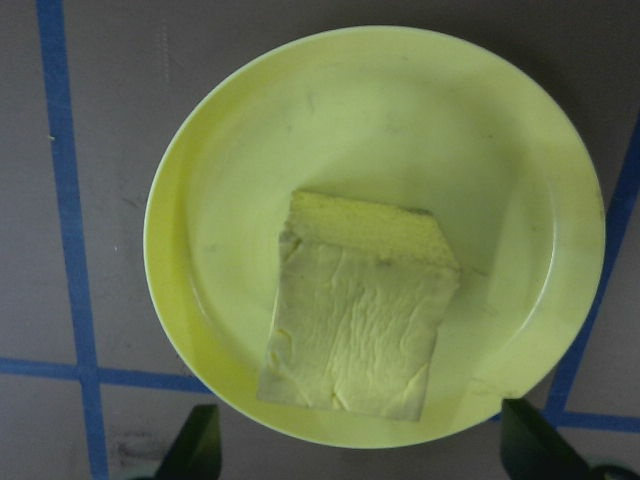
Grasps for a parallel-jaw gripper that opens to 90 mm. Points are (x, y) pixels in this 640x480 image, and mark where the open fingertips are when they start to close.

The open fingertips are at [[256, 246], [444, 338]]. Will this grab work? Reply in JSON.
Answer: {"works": true}

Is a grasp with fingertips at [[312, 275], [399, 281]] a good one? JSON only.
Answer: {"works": false, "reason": "too_narrow"}

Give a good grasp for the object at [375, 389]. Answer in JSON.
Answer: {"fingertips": [[252, 279], [451, 306]]}

